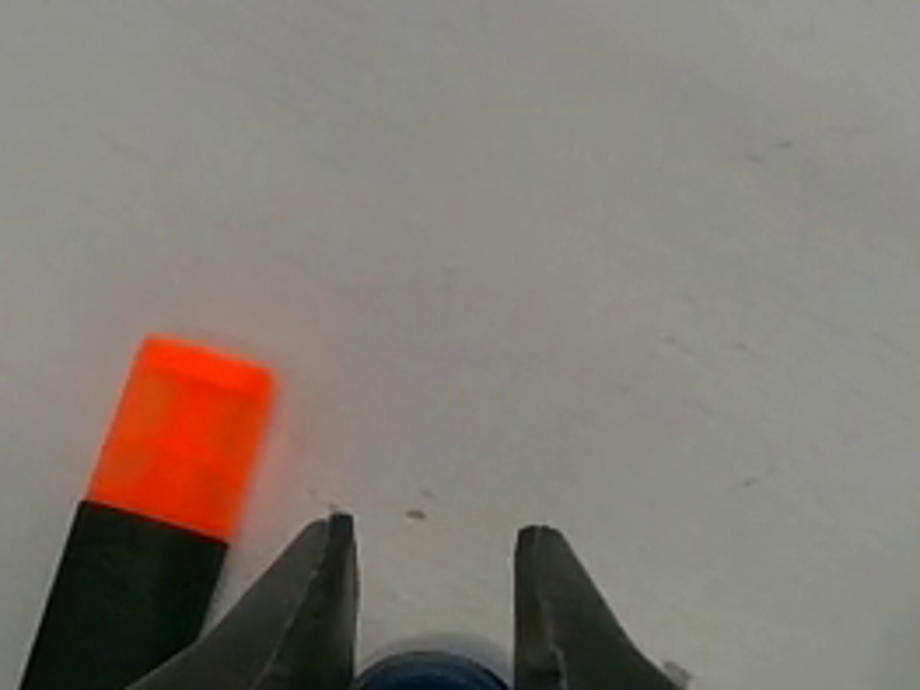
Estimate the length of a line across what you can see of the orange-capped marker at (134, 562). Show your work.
Actual span ≈ 2.7 cm
Opposite edges: (67, 538), (212, 590)
Span in pixels = √((212 - 67)² + (590 - 538)²) = 154 px
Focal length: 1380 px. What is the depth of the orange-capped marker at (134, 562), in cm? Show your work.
Depth = focal length · actual span / span in pixels = 1380 · 2.7 / 154 = 24.2 cm
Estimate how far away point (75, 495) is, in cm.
25.3
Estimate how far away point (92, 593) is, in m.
0.236
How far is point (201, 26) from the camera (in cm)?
27.8
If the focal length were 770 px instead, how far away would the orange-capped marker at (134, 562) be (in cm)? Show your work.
Depth = focal length · actual span / span in pixels = 770 · 2.7 / 154 = 13.5 cm
